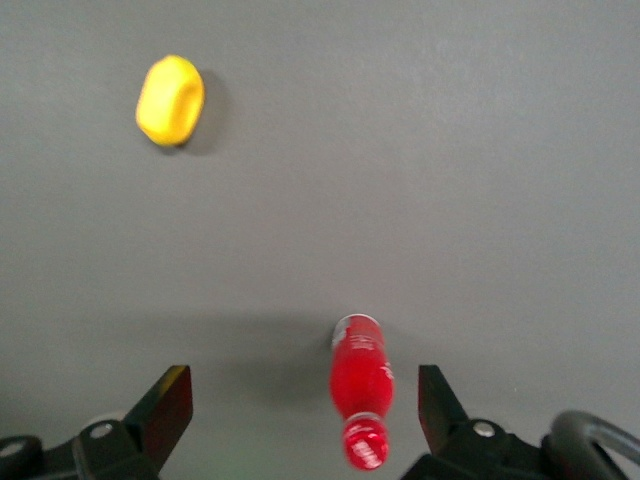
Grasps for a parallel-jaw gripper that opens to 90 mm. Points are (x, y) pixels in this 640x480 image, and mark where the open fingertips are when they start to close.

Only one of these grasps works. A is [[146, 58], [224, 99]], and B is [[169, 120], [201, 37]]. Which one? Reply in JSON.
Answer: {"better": "A", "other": "finger_hits_object"}

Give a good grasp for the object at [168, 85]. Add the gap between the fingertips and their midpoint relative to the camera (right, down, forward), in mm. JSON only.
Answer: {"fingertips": [[159, 148], [187, 58]], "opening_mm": 90, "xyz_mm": [-147, -133, 372]}

